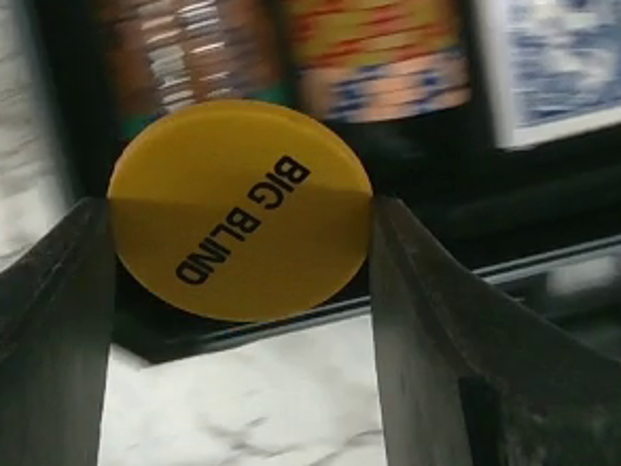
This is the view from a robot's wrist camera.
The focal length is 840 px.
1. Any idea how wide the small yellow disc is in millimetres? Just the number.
43
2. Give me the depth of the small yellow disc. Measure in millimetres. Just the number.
138
